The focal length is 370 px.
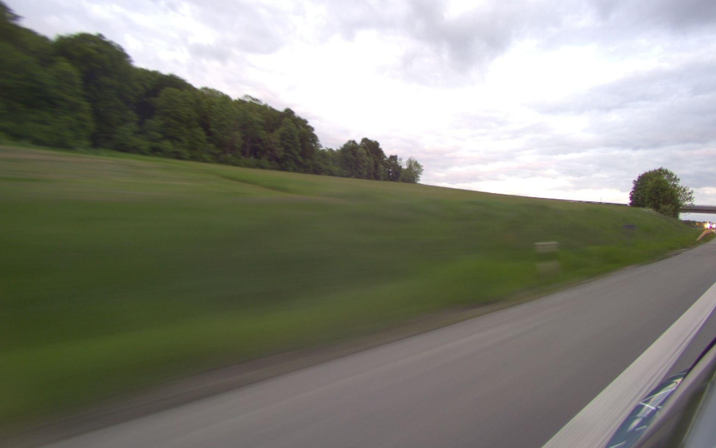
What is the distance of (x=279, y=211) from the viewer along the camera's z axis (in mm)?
9361

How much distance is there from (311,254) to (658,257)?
15.6 metres

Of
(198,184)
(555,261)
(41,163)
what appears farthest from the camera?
(41,163)

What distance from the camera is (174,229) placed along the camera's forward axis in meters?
6.62

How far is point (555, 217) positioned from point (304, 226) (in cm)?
1506

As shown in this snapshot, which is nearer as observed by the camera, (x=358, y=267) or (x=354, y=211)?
(x=358, y=267)

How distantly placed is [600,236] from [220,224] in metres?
18.5

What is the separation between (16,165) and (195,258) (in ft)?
67.1

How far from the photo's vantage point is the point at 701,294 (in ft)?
25.8

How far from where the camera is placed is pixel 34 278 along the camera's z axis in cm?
472

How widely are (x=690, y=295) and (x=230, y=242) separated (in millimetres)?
9329

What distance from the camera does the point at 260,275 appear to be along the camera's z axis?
6430 mm

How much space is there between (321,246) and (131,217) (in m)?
3.62

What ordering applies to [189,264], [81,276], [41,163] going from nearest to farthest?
1. [81,276]
2. [189,264]
3. [41,163]

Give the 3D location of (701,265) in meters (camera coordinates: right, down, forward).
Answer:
(11.96, 1.38, 13.08)

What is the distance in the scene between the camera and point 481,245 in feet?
35.8

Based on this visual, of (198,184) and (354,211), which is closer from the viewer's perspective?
(354,211)

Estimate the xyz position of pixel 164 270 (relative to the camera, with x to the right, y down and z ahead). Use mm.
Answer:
(-2914, 667, 5546)

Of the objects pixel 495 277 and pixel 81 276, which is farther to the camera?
pixel 495 277

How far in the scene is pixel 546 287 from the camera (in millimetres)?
8205

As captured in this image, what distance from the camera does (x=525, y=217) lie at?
16347 millimetres

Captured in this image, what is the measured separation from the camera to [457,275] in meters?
7.43

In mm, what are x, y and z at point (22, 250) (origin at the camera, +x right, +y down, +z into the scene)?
(-4583, 351, 5014)
